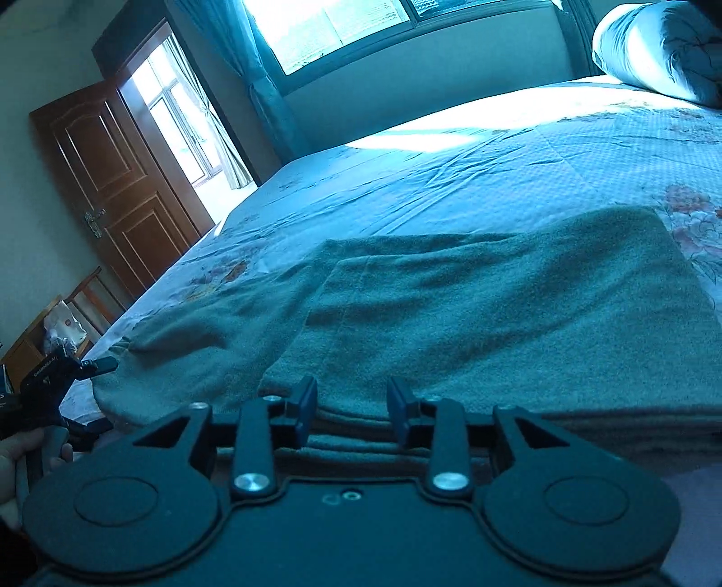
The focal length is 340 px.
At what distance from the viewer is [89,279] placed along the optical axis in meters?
1.625

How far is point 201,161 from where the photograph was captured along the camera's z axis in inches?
142.54

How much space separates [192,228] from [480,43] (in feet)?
7.454

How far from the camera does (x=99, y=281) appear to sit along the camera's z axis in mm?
1683

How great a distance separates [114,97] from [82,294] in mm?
1494

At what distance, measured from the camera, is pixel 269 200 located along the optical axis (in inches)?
35.61

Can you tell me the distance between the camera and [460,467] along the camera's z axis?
0.204ft

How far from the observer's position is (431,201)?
0.392 metres

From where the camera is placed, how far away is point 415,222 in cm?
36.3

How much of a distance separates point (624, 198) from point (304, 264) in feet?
1.065

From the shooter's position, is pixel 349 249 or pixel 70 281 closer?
pixel 349 249

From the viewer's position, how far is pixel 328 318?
9.81 inches

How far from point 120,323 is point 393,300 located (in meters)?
0.661

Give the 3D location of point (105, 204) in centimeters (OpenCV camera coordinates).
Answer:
(-163.8, -68.8, 169.9)

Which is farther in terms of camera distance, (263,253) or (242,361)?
(263,253)

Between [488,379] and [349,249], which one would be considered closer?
[488,379]

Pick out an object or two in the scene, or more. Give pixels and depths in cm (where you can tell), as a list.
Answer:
- brown door (118, 181): 177.0 cm
- pants (497, 307)
- rolled quilt (664, 50)
- wooden chair (96, 292): 166.7 cm

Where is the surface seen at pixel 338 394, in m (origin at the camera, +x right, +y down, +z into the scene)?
(-0.009, 0.049, 0.188)
